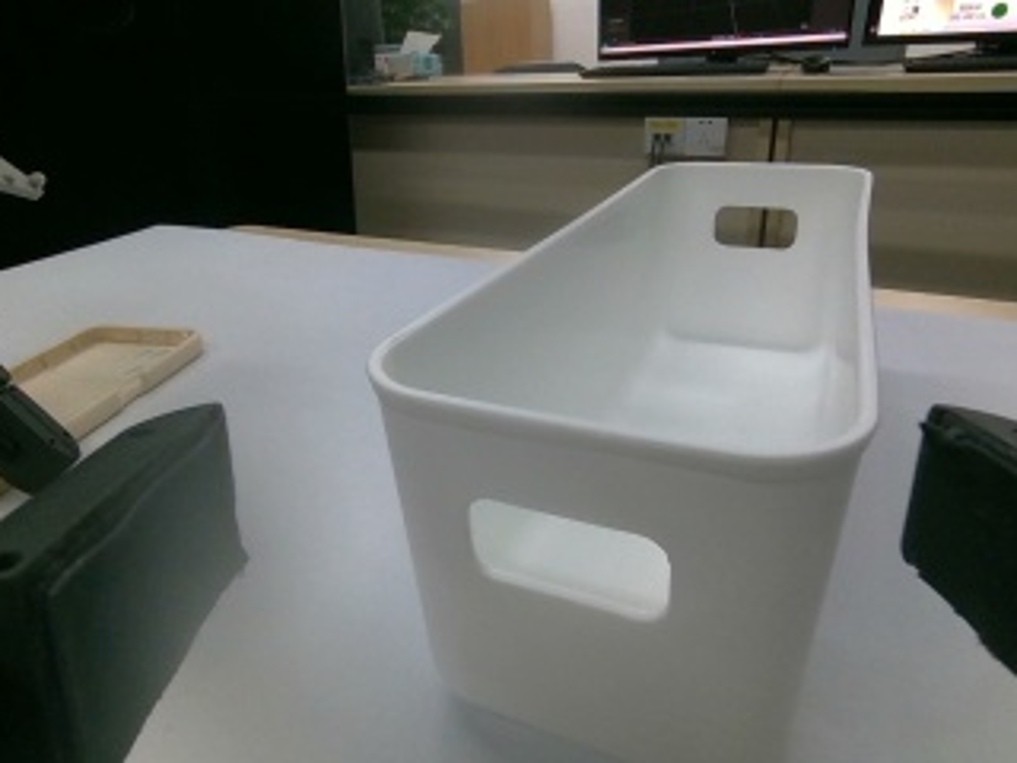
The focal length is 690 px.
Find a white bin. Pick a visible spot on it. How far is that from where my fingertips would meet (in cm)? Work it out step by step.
Where the fingertips would meet: at (559, 419), depth ≈ 11.2 cm
White bin: at (630, 395), depth ≈ 33.3 cm
Forward = object depth - fingertip depth = 33.3 - 11.2 = 22.1 cm
Right of the fingertips ≈ 5.2 cm
Down from the fingertips ≈ 0.1 cm
Straight-line distance = √(forward² + right² + down²) = √(22.1² + 5.2² + 0.1²) = 22.7 cm
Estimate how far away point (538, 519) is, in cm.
25.0
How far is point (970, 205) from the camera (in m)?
1.291
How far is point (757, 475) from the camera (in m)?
0.111
